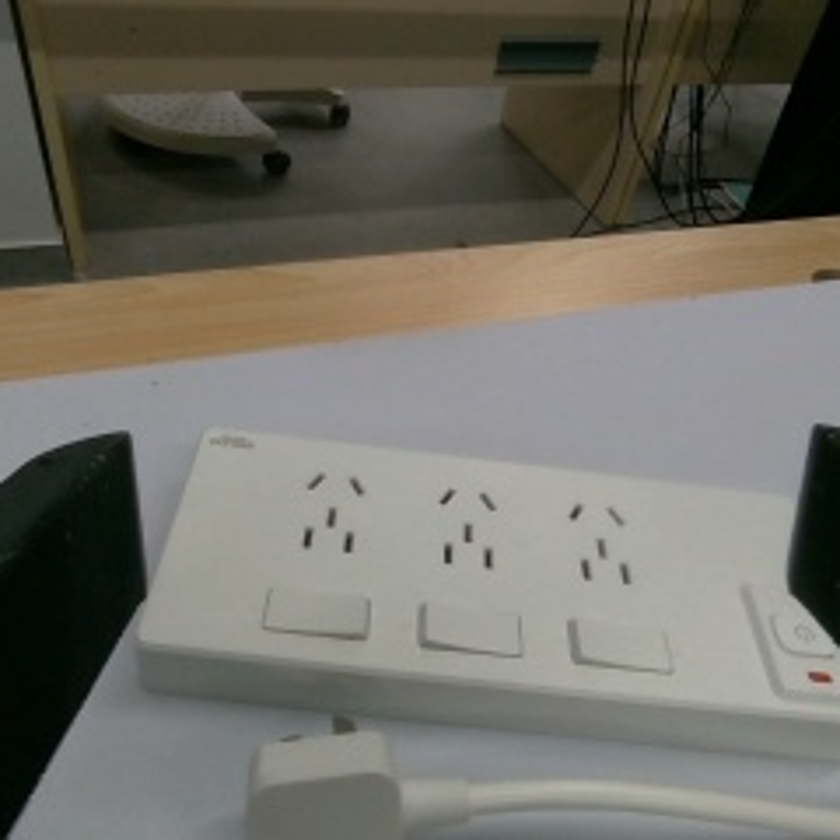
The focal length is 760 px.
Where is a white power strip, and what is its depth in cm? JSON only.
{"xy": [407, 586], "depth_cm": 22.7}
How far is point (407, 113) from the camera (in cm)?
211.8
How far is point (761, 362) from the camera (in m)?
0.373
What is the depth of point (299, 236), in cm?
160.0
